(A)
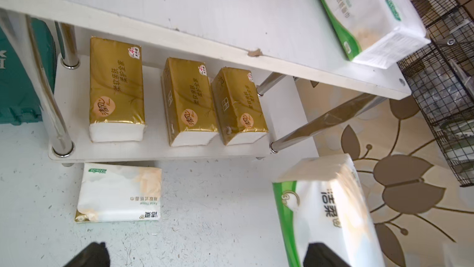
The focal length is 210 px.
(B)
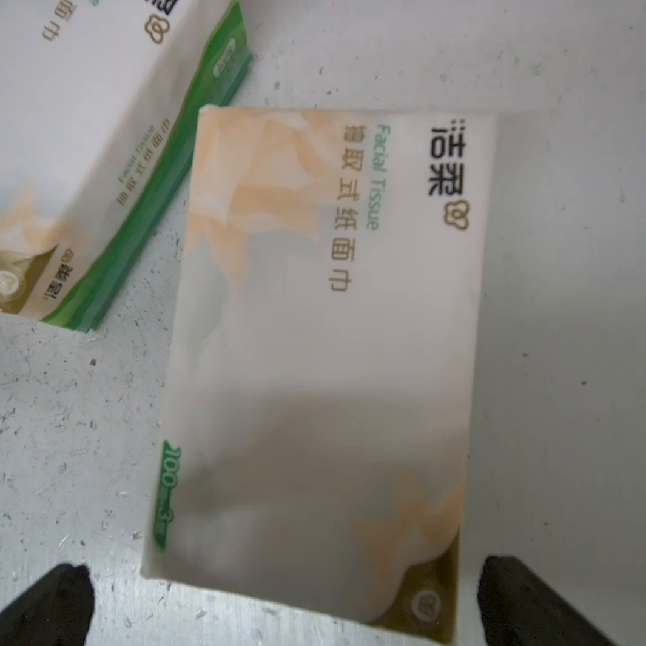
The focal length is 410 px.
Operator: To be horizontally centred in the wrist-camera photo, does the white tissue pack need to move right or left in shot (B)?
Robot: right
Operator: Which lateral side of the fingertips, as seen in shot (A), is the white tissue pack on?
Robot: right
